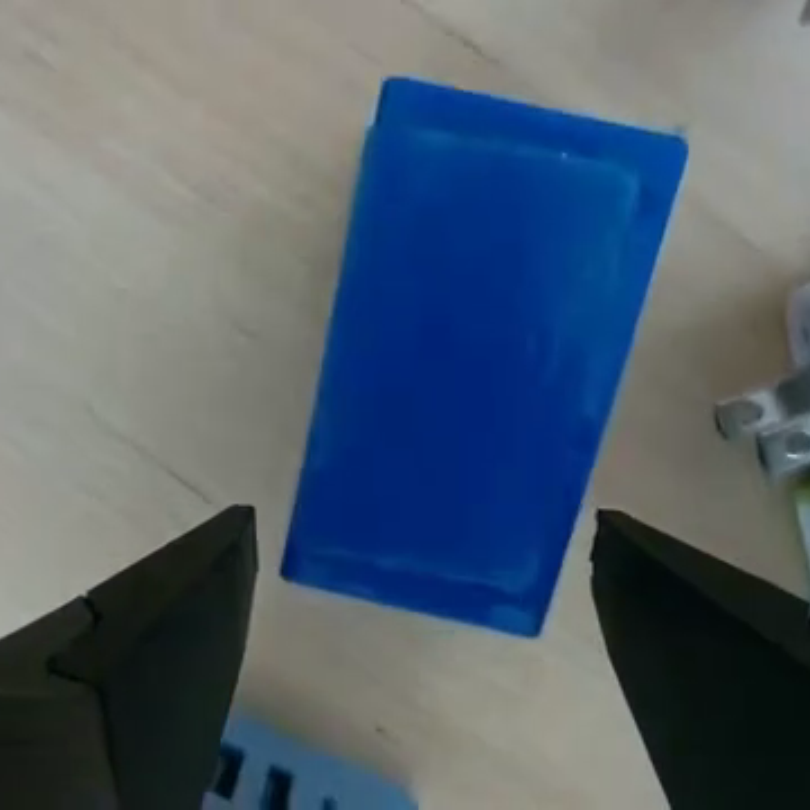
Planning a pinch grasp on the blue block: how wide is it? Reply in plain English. The blue block: about 0.035 m.
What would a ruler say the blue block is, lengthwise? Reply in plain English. Probably 0.061 m.
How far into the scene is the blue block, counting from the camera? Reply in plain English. Close to 0.084 m.
